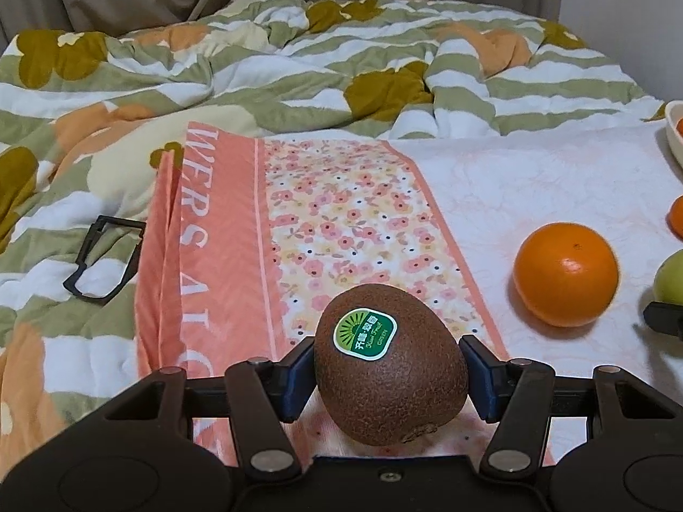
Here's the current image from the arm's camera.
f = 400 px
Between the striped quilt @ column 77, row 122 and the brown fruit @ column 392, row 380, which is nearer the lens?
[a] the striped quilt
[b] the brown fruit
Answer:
b
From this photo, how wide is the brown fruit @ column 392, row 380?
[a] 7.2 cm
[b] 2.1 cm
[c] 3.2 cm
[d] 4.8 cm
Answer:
d
